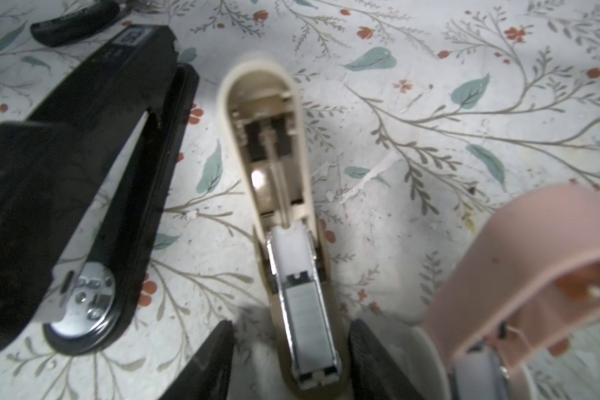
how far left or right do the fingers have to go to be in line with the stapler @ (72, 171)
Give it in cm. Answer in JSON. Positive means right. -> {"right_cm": -7.3}
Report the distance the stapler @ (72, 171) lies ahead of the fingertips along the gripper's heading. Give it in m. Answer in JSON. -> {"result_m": 0.014}
